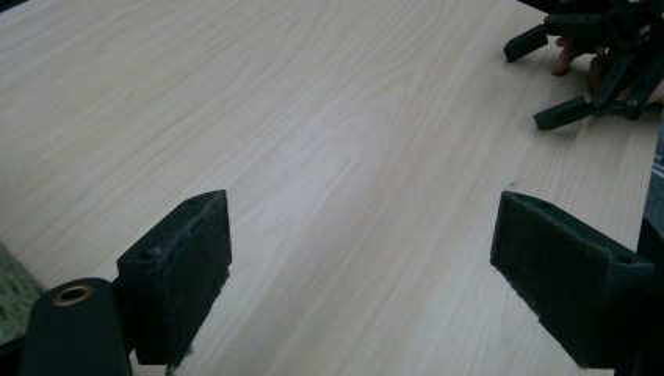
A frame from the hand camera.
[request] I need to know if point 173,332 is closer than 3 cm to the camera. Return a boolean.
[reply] false
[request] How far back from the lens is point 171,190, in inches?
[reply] 10.0 in
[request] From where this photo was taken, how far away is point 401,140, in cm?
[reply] 30.1 cm
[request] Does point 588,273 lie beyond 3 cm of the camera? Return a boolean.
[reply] true
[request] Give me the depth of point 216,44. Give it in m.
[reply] 0.339 m
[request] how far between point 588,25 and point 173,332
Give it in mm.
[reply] 403 mm
